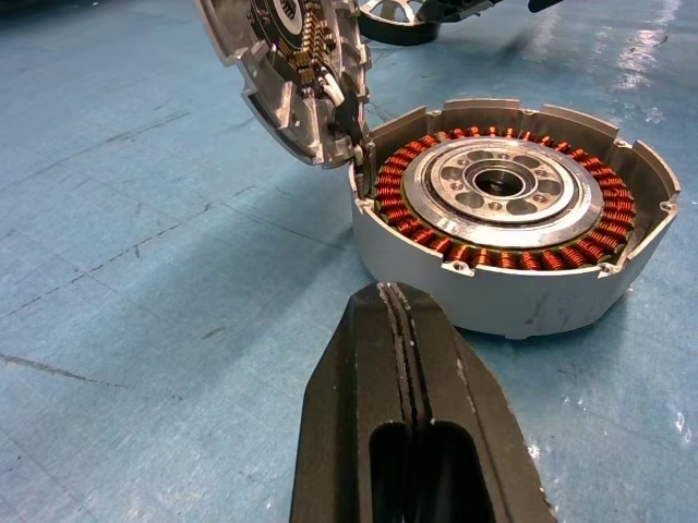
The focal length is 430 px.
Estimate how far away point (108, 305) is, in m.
0.14
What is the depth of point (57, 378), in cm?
11.9
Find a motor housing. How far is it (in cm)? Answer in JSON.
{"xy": [514, 234], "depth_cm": 11.8}
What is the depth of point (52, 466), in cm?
10.2
